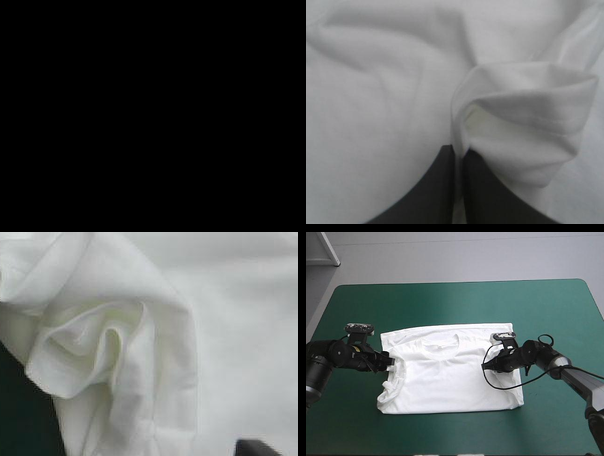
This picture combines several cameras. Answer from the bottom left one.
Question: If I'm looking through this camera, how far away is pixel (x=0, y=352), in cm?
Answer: 25.2

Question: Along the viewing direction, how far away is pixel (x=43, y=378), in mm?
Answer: 230

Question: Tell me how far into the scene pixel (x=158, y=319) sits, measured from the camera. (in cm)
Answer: 25.6

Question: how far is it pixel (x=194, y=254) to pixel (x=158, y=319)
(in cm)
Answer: 4.5

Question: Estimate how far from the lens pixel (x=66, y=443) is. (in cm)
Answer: 24.8

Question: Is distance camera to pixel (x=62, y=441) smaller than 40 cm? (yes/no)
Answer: yes

